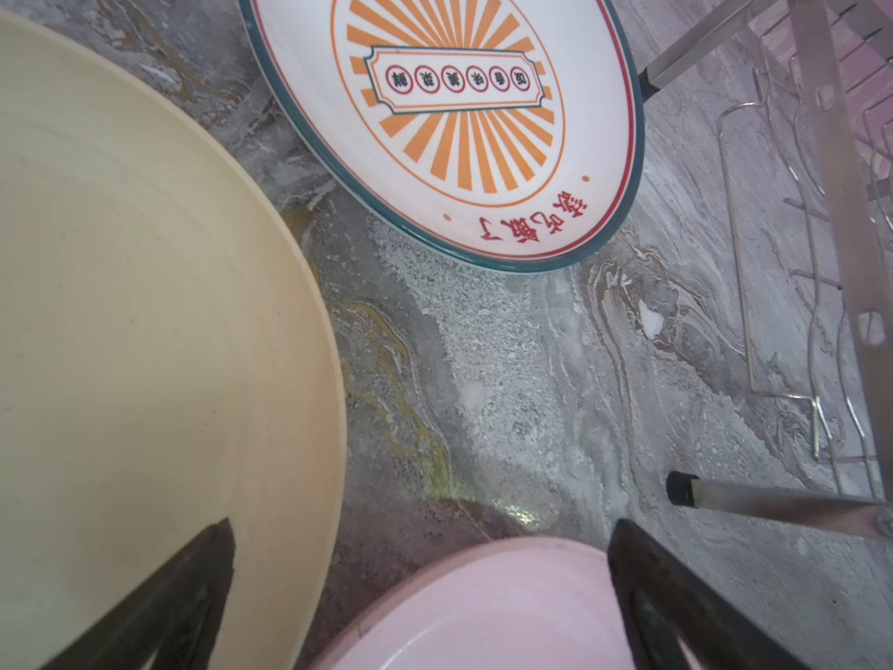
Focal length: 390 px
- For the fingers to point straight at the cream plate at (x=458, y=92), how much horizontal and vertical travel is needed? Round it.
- Right 1 inch; up 4 inches.
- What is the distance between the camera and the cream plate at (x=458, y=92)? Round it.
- 7 inches.
